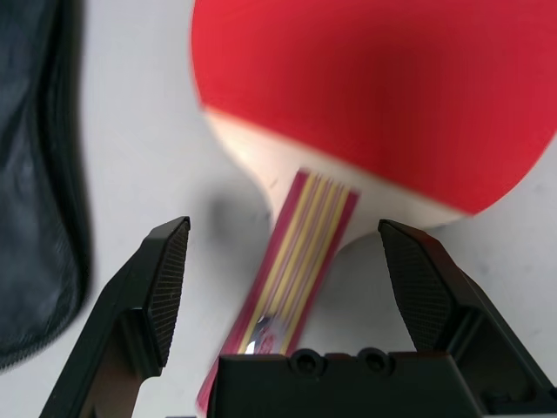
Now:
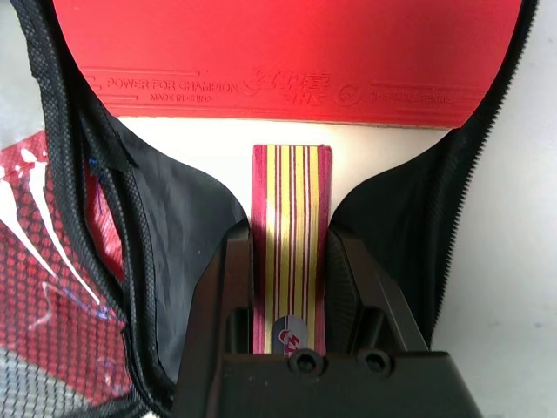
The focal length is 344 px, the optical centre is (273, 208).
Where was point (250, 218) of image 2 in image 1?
moved
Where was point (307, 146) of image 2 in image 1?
moved
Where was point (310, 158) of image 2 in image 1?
moved
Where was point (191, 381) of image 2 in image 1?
on the gripper
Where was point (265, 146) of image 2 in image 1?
moved
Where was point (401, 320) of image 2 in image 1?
on the gripper
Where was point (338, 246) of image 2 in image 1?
on the gripper
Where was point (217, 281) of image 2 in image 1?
on the gripper
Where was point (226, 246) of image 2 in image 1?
on the gripper
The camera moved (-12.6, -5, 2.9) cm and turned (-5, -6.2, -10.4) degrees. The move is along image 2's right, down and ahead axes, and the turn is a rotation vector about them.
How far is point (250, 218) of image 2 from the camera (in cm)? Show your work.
In image 1: it moved, so can't triangulate
Estimated depth ≈ 12.1 cm
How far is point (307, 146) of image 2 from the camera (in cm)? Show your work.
In image 1: it moved, so can't triangulate
Estimated depth ≈ 11.6 cm
